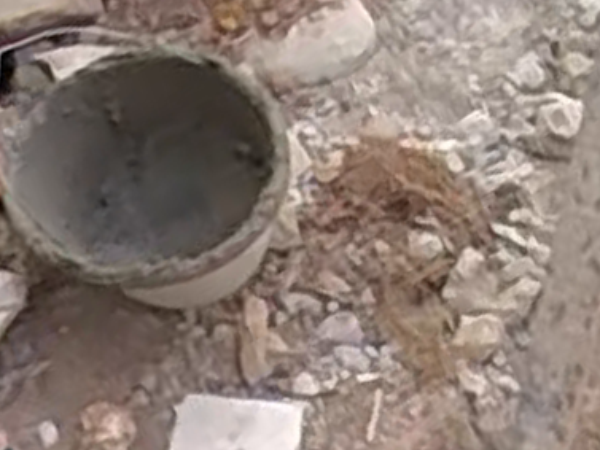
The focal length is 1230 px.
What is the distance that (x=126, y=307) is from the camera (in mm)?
1226

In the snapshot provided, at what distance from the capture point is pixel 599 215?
0.517m

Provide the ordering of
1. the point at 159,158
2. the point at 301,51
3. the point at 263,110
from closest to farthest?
the point at 263,110 → the point at 159,158 → the point at 301,51

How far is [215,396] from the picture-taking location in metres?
1.171

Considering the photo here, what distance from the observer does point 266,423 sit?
3.793 ft

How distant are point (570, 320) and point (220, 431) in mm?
661

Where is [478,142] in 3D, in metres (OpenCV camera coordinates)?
(0.193, -0.090, 1.331)

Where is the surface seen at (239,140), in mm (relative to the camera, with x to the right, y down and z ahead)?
(-56, -81, 1197)

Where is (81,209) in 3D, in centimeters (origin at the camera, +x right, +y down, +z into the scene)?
(-20.5, -1.6, 122.9)

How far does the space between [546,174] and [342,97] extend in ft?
0.790

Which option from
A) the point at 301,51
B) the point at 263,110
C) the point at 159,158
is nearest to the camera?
the point at 263,110

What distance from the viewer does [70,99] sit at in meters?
1.190

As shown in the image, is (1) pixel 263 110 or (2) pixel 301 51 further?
(2) pixel 301 51

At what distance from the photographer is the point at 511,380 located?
1165 mm

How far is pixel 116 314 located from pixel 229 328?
0.108 m

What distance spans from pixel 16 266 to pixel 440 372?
1.300ft

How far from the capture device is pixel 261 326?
1214 millimetres

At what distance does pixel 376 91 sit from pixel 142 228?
304mm

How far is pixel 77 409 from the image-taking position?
3.786 feet

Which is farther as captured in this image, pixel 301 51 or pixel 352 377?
pixel 301 51

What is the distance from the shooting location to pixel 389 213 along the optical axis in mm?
1258

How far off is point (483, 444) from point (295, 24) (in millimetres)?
523

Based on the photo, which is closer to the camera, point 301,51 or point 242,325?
point 242,325
